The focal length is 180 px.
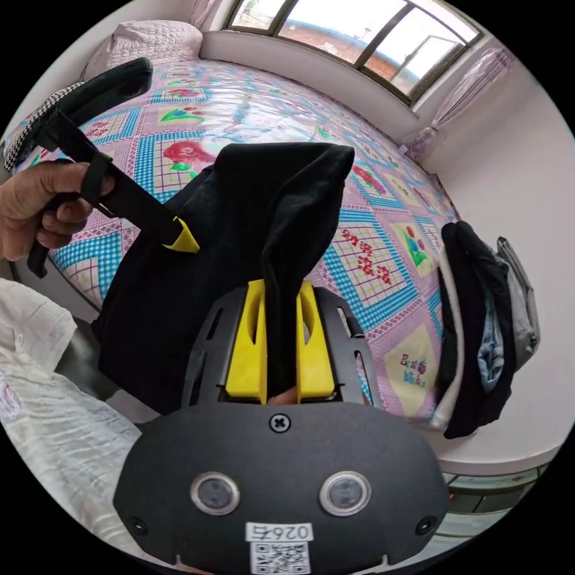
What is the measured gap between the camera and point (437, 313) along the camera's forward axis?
45.6 cm

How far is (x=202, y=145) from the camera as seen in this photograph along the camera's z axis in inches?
12.26

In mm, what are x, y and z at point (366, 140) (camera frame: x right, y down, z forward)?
(505, -922, 863)

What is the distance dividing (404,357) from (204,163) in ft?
1.921

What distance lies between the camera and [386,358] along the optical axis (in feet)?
1.017

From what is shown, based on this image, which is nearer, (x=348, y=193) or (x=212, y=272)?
(x=212, y=272)

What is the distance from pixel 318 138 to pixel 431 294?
0.685 m

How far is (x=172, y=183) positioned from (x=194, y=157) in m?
0.095

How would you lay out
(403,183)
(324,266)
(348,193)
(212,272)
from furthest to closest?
1. (403,183)
2. (348,193)
3. (324,266)
4. (212,272)

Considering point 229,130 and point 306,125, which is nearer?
point 229,130

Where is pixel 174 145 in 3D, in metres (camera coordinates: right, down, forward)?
(-0.249, -0.314, 0.280)

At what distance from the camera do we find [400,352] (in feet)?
1.095

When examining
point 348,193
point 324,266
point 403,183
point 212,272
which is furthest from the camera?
point 403,183

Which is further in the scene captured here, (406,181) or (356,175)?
(406,181)

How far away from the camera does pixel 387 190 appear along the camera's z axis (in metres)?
0.616

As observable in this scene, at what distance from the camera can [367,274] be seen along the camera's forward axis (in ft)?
1.179

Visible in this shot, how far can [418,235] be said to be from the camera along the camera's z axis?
0.583m

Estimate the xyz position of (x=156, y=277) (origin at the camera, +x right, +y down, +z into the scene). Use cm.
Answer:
(-16.8, -1.3, 19.6)

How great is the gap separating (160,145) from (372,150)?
1.057 metres

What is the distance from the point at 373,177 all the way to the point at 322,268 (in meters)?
0.571

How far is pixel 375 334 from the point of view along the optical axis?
31.6 centimetres

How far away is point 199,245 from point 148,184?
17.7 centimetres

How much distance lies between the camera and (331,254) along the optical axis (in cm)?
33.6
